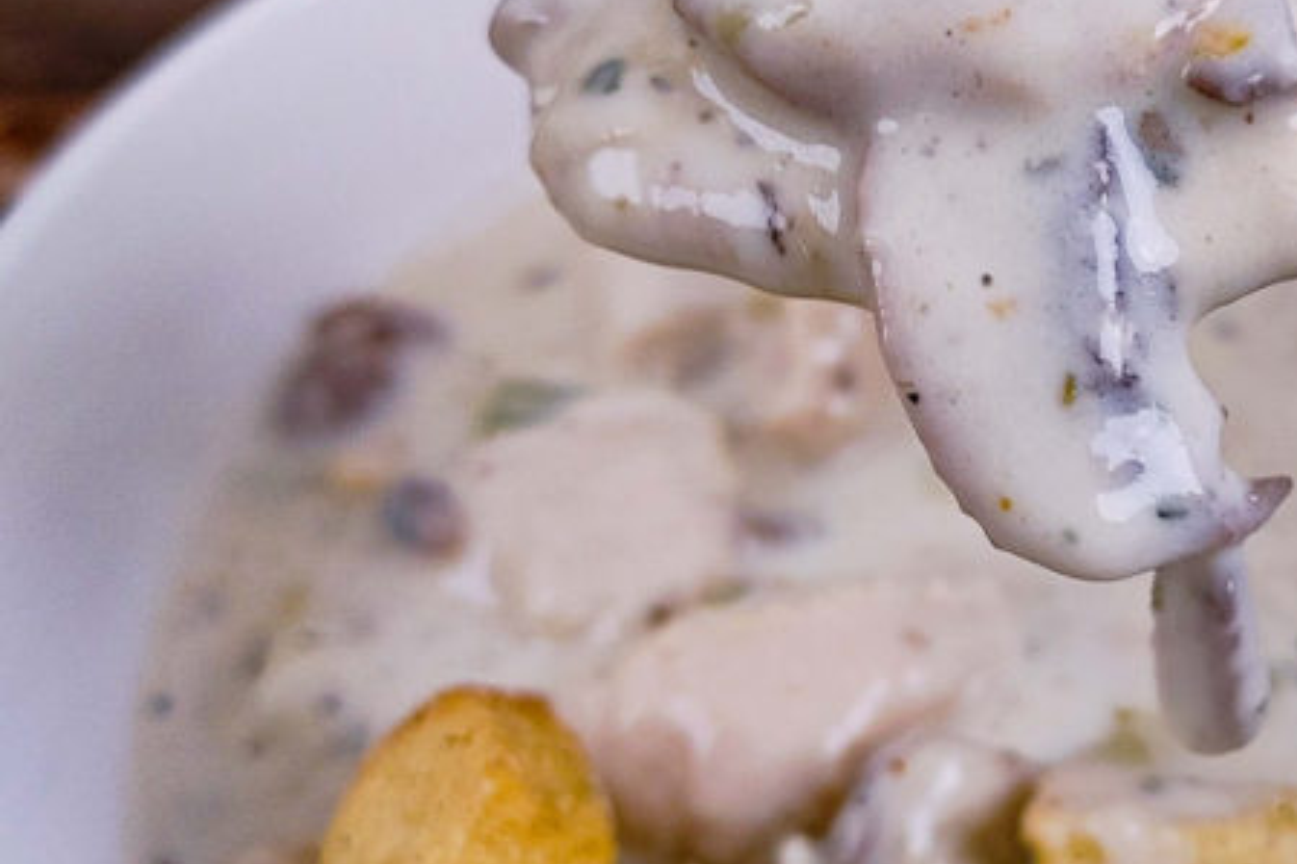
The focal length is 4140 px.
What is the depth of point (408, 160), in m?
0.33
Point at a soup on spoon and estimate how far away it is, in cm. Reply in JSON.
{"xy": [1099, 119], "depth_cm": 24.3}
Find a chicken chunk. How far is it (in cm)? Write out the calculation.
Pixel: (778, 700)
Edge pixels: (605, 778), (1000, 602)
Apparent size = √((1000 − 605)² + (778 − 602)²) = 432 px
Physical size ≈ 3.0 cm
Distance = focal length × physical size ÷ apparent size = 4140 × 3.0 ÷ 432 = 28.8 cm
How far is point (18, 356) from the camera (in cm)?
28.5
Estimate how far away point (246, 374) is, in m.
0.31
